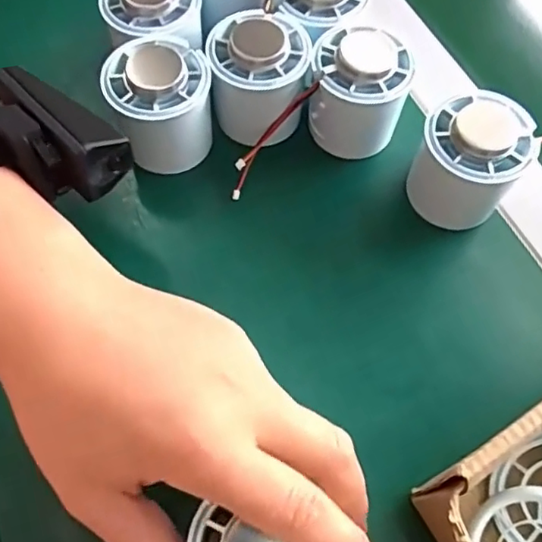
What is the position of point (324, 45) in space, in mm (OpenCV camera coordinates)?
(28, -119, 306)

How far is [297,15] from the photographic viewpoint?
31.8 centimetres

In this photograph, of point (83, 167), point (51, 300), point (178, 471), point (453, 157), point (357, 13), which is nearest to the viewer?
point (178, 471)

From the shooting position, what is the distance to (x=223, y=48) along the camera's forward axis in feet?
1.012

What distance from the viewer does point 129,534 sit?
8.10 inches

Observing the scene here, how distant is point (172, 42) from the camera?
1.001ft

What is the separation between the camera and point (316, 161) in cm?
34.4

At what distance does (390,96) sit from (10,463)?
251 millimetres

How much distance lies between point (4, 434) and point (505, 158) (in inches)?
10.48

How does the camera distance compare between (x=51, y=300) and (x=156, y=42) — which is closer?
(x=51, y=300)

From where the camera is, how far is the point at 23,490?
0.852 feet

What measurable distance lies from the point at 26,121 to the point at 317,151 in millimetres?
163

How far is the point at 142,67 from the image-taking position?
0.960 ft

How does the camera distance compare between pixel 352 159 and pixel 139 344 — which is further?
pixel 352 159

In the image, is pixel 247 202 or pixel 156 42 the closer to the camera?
pixel 156 42

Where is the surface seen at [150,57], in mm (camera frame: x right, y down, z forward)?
(-61, -108, 294)

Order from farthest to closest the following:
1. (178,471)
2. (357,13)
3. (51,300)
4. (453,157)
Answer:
1. (357,13)
2. (453,157)
3. (51,300)
4. (178,471)

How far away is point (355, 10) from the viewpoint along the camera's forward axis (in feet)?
1.045

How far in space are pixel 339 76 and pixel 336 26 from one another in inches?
1.34

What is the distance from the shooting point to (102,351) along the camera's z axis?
0.200 meters

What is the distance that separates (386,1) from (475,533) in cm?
27.4

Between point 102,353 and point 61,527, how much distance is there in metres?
0.112

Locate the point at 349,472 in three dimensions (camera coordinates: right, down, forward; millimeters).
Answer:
(28, 73, 210)
